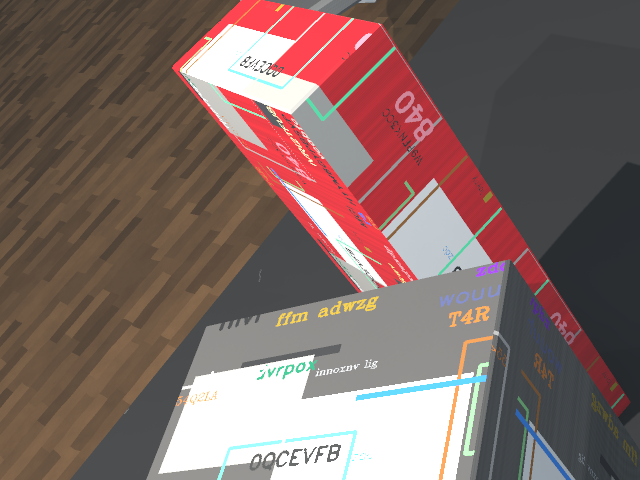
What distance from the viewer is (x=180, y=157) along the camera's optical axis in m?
2.26

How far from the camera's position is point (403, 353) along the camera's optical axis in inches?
9.12

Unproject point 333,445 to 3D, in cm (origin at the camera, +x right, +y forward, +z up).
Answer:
(0.3, 22.4, -4.5)

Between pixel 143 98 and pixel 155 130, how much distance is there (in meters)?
0.22

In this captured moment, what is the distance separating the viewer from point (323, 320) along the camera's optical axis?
0.26 meters

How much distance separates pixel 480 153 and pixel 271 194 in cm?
138.0

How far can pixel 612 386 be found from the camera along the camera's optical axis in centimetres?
38.6

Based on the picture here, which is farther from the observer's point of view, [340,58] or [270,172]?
[270,172]

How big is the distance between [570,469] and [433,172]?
110mm

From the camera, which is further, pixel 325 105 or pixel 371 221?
pixel 371 221

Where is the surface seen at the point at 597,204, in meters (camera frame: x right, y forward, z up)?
(0.131, 0.480, 0.017)

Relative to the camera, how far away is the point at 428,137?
0.31m

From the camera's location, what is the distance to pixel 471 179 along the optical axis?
32.2cm

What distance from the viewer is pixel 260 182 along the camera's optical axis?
198.1cm

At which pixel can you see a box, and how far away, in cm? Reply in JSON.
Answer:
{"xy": [363, 154], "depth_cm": 29.9}

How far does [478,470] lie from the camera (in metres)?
0.20

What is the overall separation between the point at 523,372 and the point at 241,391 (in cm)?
7.2

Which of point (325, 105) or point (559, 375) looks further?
point (325, 105)
